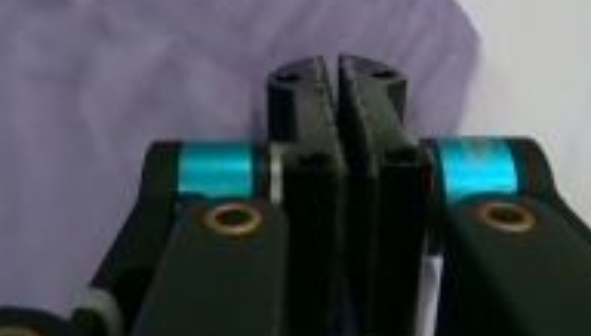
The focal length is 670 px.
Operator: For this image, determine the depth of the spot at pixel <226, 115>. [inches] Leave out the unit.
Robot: 5.3
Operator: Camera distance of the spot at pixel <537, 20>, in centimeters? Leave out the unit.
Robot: 14.8
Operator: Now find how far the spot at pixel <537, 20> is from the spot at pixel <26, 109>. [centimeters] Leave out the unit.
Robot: 11.2
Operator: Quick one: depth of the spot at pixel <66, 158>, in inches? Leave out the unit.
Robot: 5.2
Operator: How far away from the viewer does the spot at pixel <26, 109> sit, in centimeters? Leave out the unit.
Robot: 13.9
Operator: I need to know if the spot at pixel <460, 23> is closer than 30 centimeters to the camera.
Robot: yes
